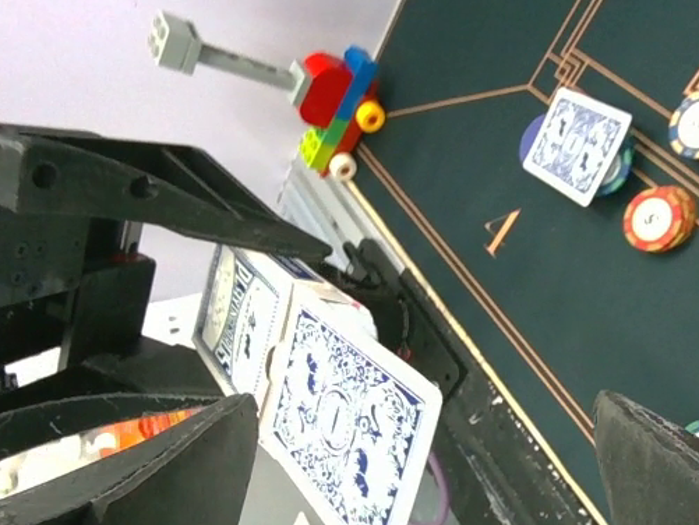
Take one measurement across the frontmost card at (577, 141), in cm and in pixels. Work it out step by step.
Physical size ≈ 6.4 cm
Endpoints: (555, 188), (597, 101)
Size in the image = √((597 − 555)² + (188 − 101)²) = 97 px
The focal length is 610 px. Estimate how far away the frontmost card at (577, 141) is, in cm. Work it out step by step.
Depth = focal length × physical size / size in the image = 610 × 6.4 / 97 = 40.2 cm
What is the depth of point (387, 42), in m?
0.626
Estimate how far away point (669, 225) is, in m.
0.376
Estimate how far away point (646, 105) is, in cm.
40.4
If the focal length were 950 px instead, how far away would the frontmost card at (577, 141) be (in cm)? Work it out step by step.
Depth = focal length × physical size / size in the image = 950 × 6.4 / 97 = 62.7 cm
